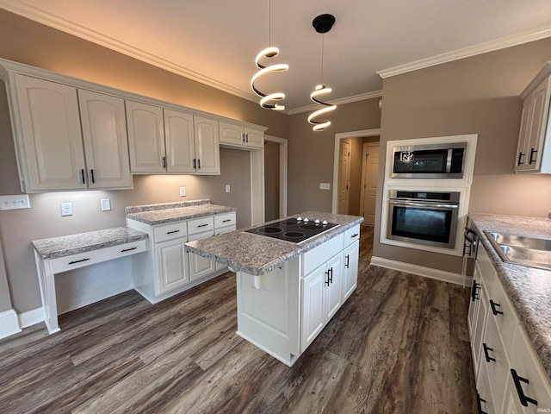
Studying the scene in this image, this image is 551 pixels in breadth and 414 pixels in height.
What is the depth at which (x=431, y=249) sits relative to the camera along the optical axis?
3.09 meters

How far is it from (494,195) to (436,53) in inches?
70.4

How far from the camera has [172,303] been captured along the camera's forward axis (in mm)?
2549

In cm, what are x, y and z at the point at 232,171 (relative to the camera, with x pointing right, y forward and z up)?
(-74, 390, 61)

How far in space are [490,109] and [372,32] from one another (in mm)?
1610

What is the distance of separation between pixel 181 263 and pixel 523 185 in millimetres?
3897

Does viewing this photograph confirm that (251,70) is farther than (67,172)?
Yes

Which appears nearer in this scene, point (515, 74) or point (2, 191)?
point (2, 191)

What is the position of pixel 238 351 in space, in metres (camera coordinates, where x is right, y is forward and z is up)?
(-0.31, 1.87, -1.17)

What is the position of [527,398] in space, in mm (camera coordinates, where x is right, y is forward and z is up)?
(783, 714, -593)

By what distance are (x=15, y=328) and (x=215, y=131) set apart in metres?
2.82

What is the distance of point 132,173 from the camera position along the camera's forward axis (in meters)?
2.44

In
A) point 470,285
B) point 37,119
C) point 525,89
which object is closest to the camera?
point 37,119

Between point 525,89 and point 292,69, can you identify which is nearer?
point 525,89

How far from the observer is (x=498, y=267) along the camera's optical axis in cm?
117

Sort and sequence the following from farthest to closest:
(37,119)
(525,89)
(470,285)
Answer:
(470,285) > (525,89) > (37,119)

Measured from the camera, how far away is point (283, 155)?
5.05m

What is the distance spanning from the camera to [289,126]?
5008 millimetres

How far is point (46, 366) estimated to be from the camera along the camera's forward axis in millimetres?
1726

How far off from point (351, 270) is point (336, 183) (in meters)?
2.26

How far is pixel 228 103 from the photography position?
3754 millimetres

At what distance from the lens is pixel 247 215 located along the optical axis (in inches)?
168

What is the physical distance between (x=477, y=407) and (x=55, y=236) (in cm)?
362
